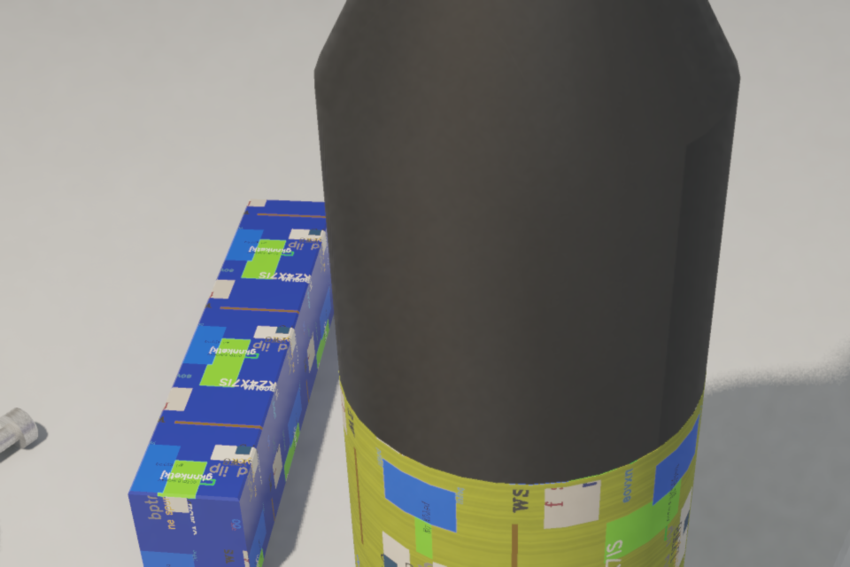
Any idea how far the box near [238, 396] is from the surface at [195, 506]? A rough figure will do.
2 in.
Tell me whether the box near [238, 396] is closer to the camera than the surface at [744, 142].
Yes.
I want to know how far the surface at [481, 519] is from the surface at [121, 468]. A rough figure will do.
10 in.
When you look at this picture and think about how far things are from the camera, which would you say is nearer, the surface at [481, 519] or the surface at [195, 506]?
The surface at [481, 519].
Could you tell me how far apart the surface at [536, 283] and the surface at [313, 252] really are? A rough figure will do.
12 in.
